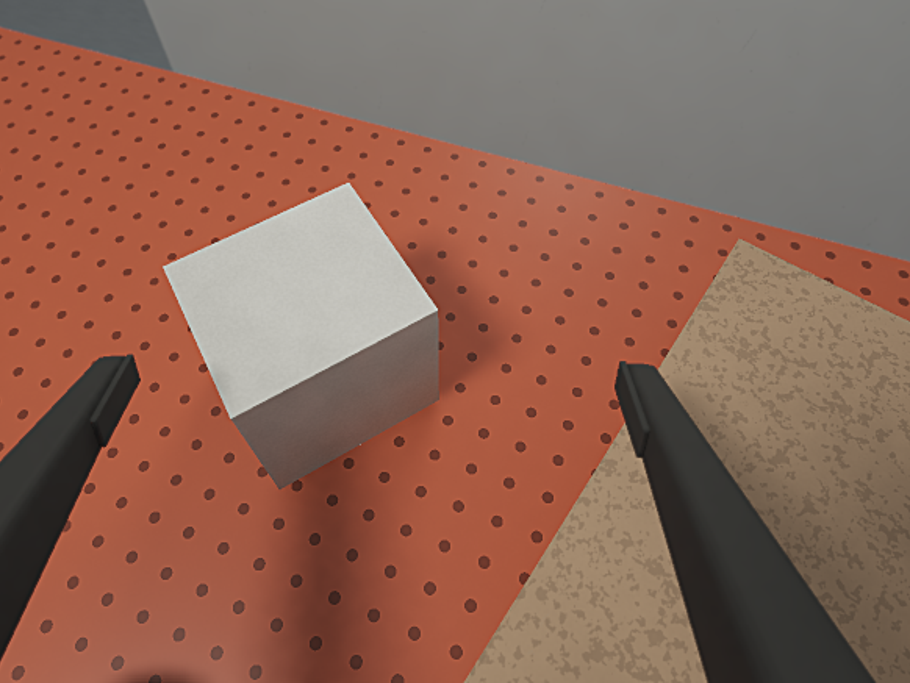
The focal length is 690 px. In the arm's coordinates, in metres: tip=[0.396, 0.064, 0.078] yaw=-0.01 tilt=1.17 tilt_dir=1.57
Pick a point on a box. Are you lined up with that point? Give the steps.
Box: at (813, 463)
Where the gripper would land if lowered vertically: (395, 483)
Error right in the image ≈ 0.091 m
Error up in the image ≈ -0.005 m (as if seen from straight overhead; perspective puts the point's pixel above the landing spot)
Image right, in the arm's axes = (cos(yaw), sin(yaw)) = (cos(-0.01), sin(-0.01)) = (1.000, -0.010)
Image up, in the arm's axes = (-sin(yaw), cos(yaw)) = (0.010, 1.000)
Move = error right × image right + error up × image up = 0.091 × (1.000, -0.010) + (-0.005) × (0.010, 1.000) = (0.091, -0.006) m
Goal = tip + move = (0.396, 0.064) + (0.091, -0.006) = (0.487, 0.058) m
Distance to move = √(0.091² + (-0.006)²) = 0.091 m
Lined up (within 0.02 m)? 0.091 ≥ 0.02, so no
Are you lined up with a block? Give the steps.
Block: at (311, 332)
Where the gripper would land if lowered vertically: (395, 483)
Error right in the image ≈ -0.016 m
Error up in the image ≈ 0.019 m
Image right, in the arm's axes = (cos(yaw), sin(yaw)) = (cos(-0.01), sin(-0.01)) = (1.000, -0.010)
Image up, in the arm's axes = (-sin(yaw), cos(yaw)) = (0.010, 1.000)
Move = error right × image right + error up × image up = -0.016 × (1.000, -0.010) + 0.019 × (0.010, 1.000) = (-0.016, 0.019) m
Goal = tip + move = (0.396, 0.064) + (-0.016, 0.019) = (0.380, 0.083) m
Distance to move = √((-0.016)² + 0.019²) = 0.025 m
Lined up (within 0.02 m)? 0.025 ≥ 0.02, so no
